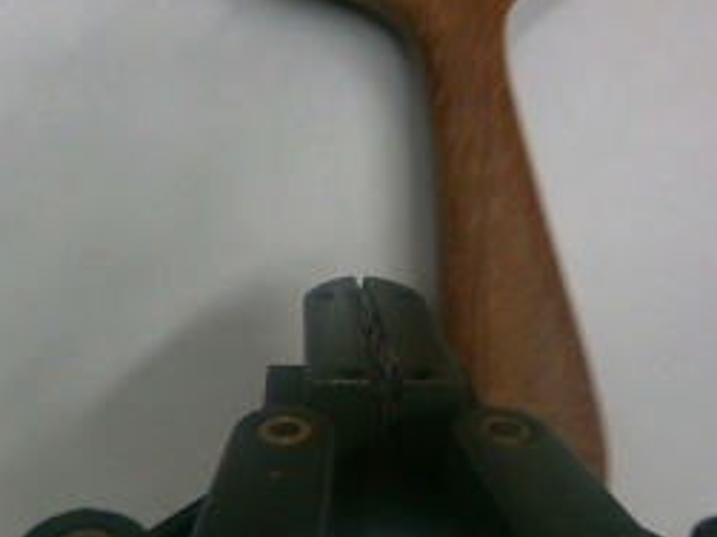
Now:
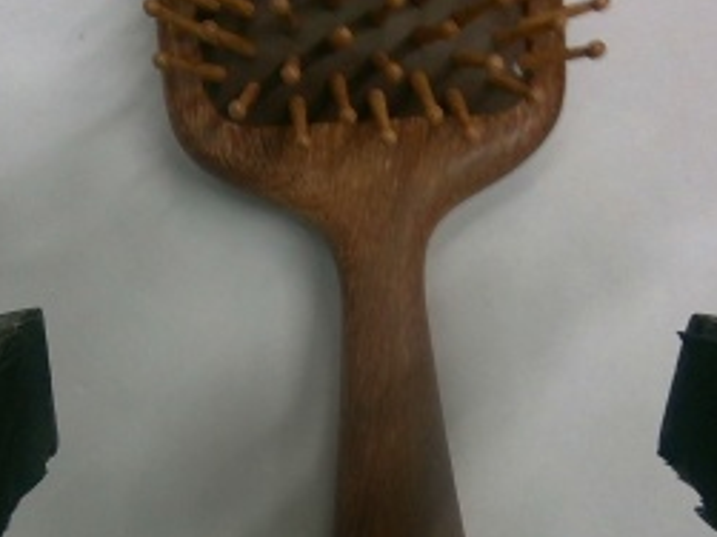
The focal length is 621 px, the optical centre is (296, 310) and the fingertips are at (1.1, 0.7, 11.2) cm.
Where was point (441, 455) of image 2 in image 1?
[544, 226]
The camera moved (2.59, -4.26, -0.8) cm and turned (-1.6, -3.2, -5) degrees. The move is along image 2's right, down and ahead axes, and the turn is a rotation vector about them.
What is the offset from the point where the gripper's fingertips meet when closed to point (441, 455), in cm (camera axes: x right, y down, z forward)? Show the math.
In image 1: (544, 226)
Lens distortion: small
Corrected for the turn = (544, 226) rotated by (1.6, 3.2, 5) degrees = (594, 230)
Shift in y = 230 - 455 = -225 px
Pixels from centre = 230 - 310 = -80 px
Depth = (focal length · move down - pixels from centre · move ahead) / shift = (621 · (-4.26) - (-80) · (-0.8)) / (-225) = (-2645.46 - 64) / (-225) = -2709.46 / (-225) = 12.0 cm
Right of the camera = (x - centre x) · depth / focal length = (441 - 296) · 12.0 / 621 = 2.8 cm
Down from the camera = (y - centre y) · depth / focal length = (455 - 310) · 12.0 / 621 = 2.8 cm
From the fingertips = (right, down, depth) - fingertips = (2.8, 2.8, 12.0) - (1.1, 0.7, 11.2) = (1.7, 2.1, 0.8) cm
Between the fingers? no
